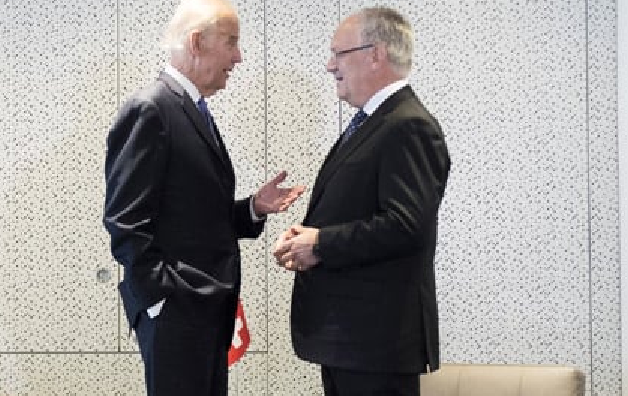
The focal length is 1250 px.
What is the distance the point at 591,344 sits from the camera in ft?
19.5

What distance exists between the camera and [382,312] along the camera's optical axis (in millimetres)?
3741

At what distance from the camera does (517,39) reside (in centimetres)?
603

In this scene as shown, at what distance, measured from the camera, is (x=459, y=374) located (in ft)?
17.8

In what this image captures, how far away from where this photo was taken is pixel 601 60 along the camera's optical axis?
238 inches

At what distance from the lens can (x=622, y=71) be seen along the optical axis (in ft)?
19.5

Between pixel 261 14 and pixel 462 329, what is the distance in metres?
1.75

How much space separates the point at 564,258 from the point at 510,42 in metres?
1.04

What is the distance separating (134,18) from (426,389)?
220 centimetres

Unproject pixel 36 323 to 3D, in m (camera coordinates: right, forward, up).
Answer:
(-1.31, 5.83, -0.59)

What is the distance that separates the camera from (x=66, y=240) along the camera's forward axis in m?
5.86

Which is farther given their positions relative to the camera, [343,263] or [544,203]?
[544,203]

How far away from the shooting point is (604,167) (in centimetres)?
601

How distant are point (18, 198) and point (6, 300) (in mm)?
489

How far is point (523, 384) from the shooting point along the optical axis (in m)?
5.35

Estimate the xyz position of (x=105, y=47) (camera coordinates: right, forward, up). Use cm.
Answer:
(-99, 594, 72)

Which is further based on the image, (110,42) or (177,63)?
(110,42)

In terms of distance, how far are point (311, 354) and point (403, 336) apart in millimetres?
297

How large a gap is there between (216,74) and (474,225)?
2.43 m

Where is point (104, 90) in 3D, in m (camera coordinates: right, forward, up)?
(-1.00, 5.94, 0.51)

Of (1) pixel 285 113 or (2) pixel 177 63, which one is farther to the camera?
(1) pixel 285 113
